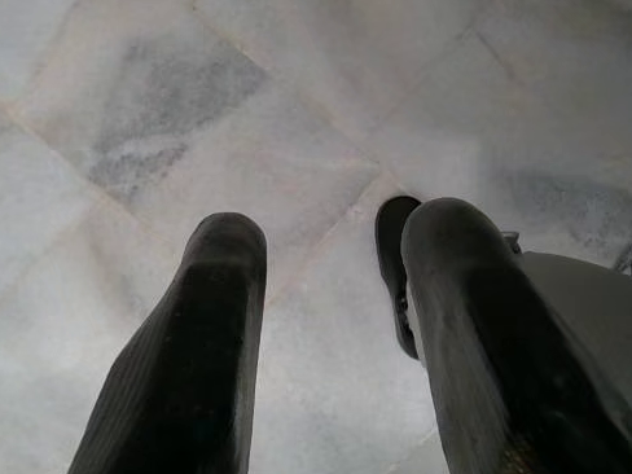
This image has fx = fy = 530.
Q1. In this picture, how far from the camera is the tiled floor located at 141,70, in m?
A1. 0.630 m.

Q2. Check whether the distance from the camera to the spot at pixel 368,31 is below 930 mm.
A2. Yep.

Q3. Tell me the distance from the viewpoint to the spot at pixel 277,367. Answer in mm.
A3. The camera is 653 mm from the spot at pixel 277,367.

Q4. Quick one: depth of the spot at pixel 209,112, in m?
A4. 0.629 m from the camera.

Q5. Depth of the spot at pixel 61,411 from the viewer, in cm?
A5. 68.7 cm or so.

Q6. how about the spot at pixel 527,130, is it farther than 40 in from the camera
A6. Nope.

